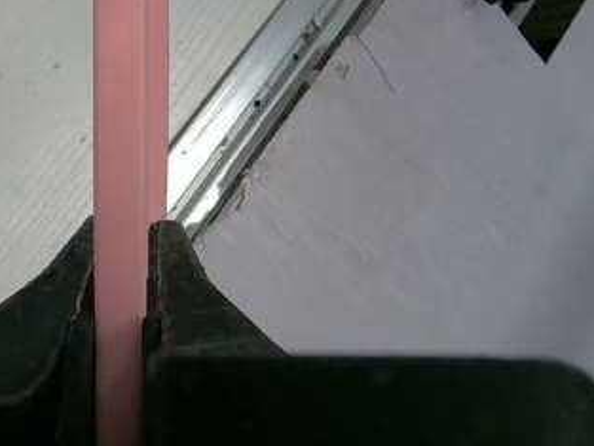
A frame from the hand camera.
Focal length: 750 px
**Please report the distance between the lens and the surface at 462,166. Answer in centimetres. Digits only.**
47.8

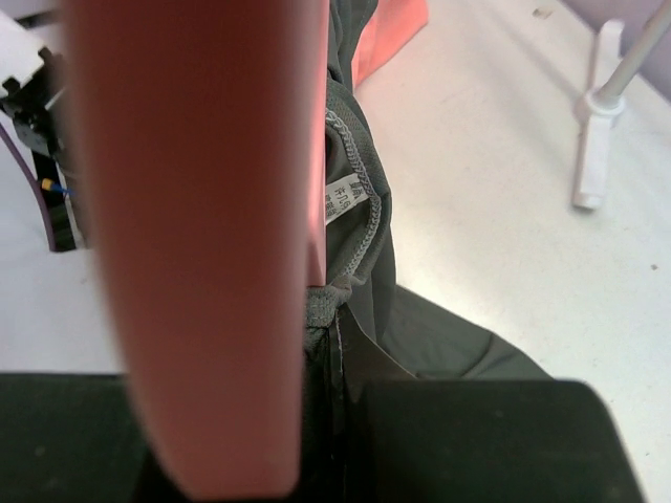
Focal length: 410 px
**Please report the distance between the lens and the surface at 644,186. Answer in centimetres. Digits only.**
54.2

